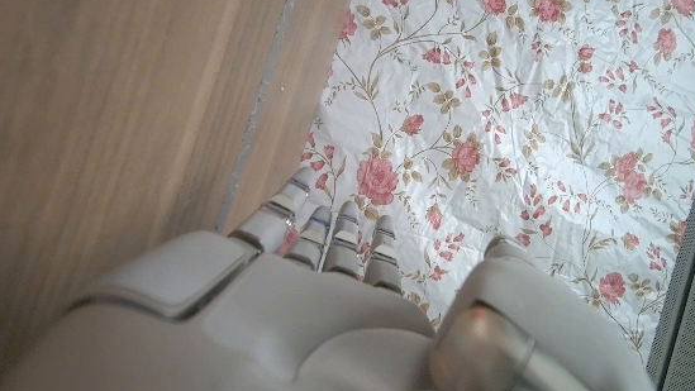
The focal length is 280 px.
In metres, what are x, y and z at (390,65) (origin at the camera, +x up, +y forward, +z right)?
(0.222, 0.528, 0.082)

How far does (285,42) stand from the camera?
265 mm

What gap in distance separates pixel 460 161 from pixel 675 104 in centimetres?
49.4

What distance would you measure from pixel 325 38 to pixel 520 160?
0.418 metres

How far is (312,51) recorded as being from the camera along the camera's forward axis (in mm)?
364

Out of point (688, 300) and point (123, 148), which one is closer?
point (123, 148)

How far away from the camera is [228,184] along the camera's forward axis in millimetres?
239

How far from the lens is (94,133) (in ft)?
0.362

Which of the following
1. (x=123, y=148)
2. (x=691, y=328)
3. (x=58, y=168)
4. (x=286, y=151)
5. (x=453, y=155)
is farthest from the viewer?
(x=691, y=328)

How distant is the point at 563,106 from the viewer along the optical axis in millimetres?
543

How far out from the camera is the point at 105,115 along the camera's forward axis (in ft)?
0.371

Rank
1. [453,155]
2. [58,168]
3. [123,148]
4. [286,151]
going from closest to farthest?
1. [58,168]
2. [123,148]
3. [286,151]
4. [453,155]

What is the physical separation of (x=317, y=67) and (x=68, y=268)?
363 millimetres

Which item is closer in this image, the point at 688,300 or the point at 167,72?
the point at 167,72

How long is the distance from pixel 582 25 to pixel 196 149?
73.5 cm

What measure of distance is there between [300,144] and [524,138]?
43.7 cm

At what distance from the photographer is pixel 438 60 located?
1.745 ft

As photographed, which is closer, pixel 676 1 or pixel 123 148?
pixel 123 148

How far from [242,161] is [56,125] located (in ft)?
0.502

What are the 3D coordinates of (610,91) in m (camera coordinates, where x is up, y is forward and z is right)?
(0.197, 0.548, 0.543)

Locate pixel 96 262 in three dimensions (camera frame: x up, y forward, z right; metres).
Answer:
(-0.027, 0.129, -0.107)

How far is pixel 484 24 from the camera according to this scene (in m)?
0.537

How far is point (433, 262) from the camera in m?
0.521
